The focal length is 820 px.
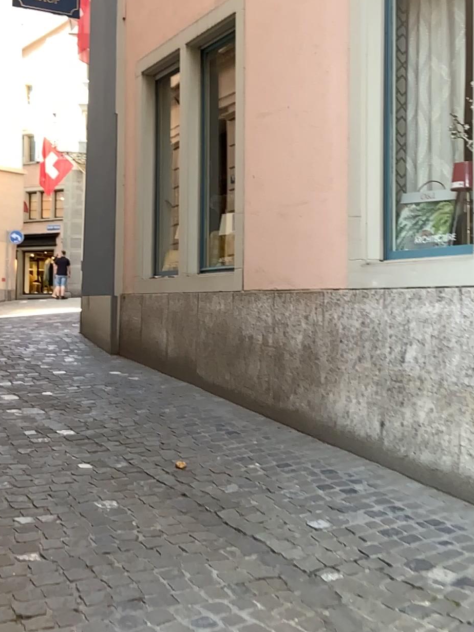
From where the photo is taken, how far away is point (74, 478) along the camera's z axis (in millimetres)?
4203

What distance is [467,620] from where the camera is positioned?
281 centimetres

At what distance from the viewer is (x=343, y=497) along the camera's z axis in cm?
409

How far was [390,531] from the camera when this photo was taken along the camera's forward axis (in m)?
3.64

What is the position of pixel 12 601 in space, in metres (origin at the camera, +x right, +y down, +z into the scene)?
(-0.74, 0.94, 2.82)

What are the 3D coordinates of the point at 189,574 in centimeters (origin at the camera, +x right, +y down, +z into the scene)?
(-17, 95, 312)

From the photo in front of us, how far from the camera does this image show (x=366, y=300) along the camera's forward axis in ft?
15.4

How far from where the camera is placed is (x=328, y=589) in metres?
3.05

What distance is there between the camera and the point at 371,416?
15.4 ft

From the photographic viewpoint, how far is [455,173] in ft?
14.3

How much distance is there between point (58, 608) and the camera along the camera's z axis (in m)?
2.78
